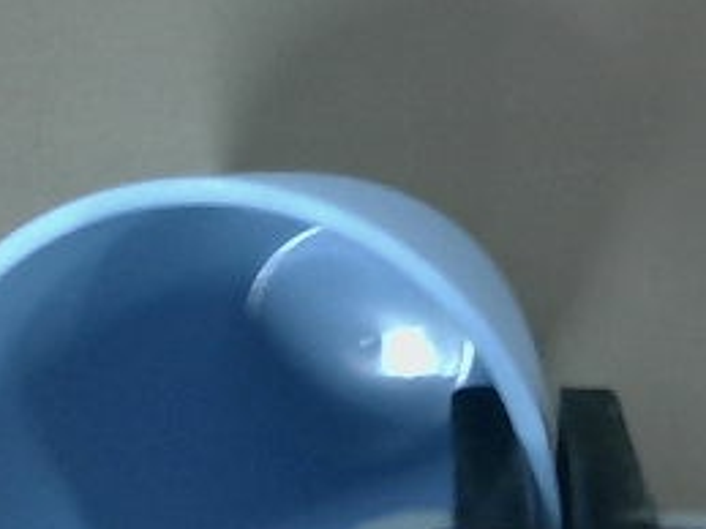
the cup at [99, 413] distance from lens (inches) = 8.2
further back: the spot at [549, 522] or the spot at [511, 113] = spot at [511, 113]
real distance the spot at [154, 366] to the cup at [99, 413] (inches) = 0.6
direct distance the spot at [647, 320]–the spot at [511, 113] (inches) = 1.9
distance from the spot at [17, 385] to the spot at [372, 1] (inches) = 3.9
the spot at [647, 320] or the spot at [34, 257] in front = spot at [34, 257]
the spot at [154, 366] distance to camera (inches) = 8.7
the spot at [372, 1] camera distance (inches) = 9.5
